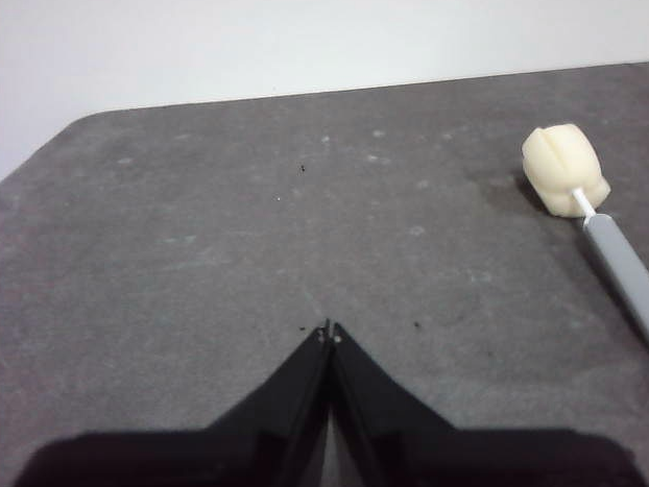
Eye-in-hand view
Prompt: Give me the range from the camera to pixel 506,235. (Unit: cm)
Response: 37.0

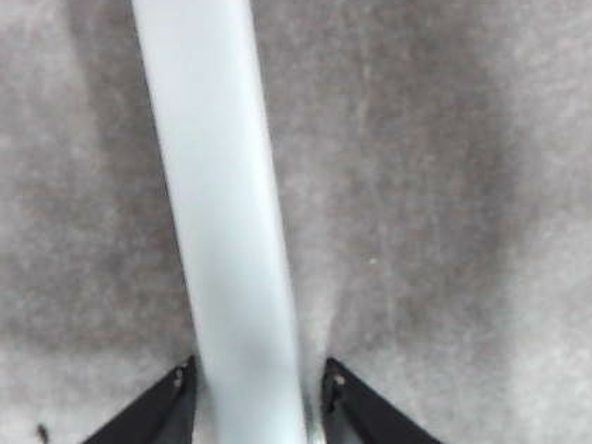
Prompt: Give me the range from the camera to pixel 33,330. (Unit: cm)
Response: 12.8

